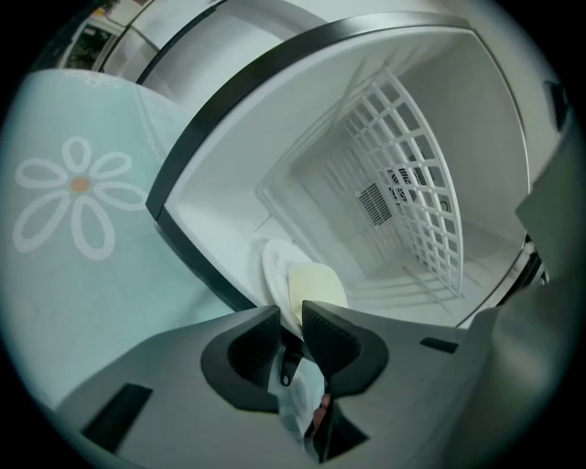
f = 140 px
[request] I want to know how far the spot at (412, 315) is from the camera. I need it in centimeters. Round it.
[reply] Roughly 19 centimeters.
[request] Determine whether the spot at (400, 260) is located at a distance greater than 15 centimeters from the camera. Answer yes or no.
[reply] yes
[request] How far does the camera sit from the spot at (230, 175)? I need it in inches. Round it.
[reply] The camera is 5 inches from the spot at (230, 175).
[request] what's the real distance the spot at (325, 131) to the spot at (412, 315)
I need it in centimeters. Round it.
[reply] They're about 35 centimeters apart.
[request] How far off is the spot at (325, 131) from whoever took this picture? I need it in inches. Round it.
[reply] I'd say 7 inches.
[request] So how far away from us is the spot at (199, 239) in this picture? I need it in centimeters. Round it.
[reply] Depth: 9 centimeters.
